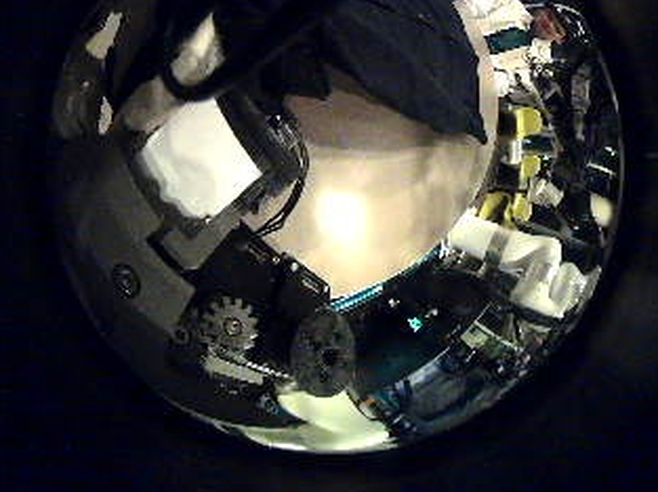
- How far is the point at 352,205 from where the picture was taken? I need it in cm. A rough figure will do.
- It's 16 cm away.
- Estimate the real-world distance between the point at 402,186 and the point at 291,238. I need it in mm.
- roughly 139 mm
